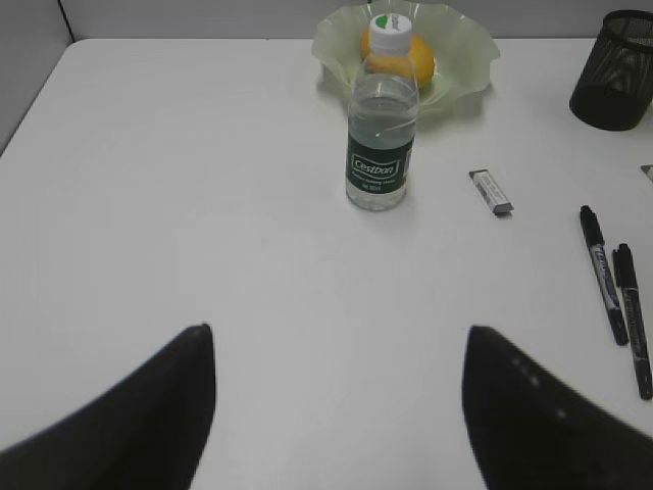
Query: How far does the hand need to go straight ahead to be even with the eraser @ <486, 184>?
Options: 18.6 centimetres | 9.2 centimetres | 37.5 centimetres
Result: 37.5 centimetres
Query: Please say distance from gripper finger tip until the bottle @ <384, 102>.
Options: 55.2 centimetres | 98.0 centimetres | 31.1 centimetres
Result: 31.1 centimetres
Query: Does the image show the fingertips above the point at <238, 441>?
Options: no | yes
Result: yes
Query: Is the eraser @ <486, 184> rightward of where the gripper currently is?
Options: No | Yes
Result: Yes
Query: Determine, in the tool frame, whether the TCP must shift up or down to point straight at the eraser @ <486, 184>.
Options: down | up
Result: down
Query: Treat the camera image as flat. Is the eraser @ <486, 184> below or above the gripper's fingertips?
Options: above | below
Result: above
